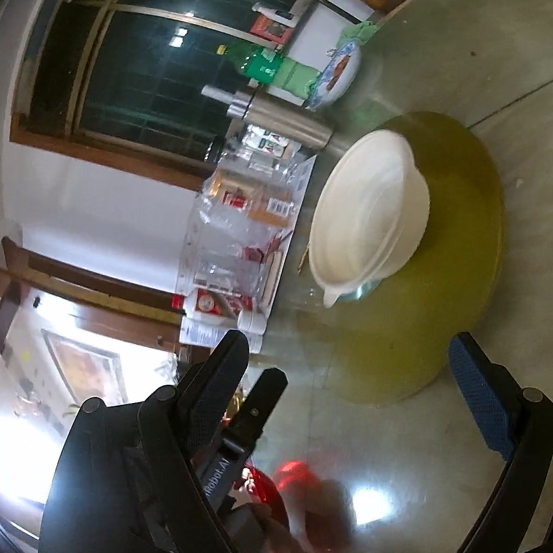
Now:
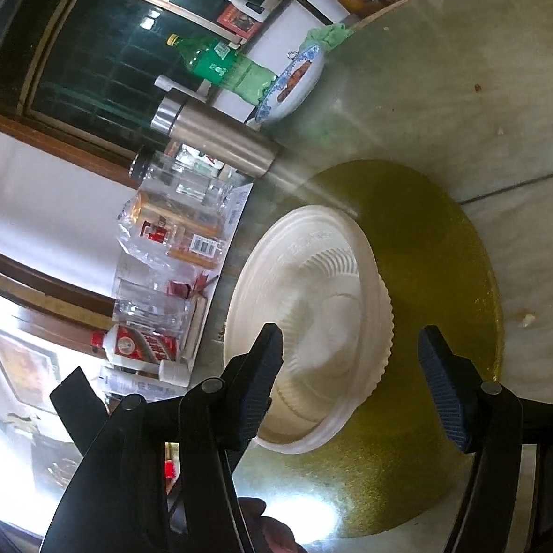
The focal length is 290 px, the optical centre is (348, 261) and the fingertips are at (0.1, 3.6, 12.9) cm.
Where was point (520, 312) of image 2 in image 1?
[514, 179]
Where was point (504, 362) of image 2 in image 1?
[509, 216]
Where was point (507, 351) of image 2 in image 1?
[508, 209]
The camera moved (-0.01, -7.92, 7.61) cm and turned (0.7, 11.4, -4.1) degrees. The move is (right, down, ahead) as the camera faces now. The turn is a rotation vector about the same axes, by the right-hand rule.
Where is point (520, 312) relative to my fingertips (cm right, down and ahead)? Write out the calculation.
Same point in image 1: (514, 179)
Lens distortion: too large to triangulate
Depth by eye ~ 13.4 cm
Right of the camera ~ 9.2 cm
Down from the camera ~ 2.8 cm
From the fingertips = (right, down, depth) - fingertips = (9.2, 2.8, 13.4) - (0.1, 3.6, 12.9) = (9.1, -0.8, 0.5) cm
Between the fingers? no
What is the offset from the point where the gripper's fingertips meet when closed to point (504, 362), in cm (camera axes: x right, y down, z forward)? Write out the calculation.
Same point in image 1: (509, 216)
Lens distortion: too large to triangulate
Depth by eye ~ 13.1 cm
Right of the camera ~ 8.3 cm
Down from the camera ~ 5.4 cm
From the fingertips = (right, down, depth) - fingertips = (8.3, 5.4, 13.1) - (0.1, 3.6, 12.9) = (8.2, 1.8, 0.2) cm
Between the fingers? no
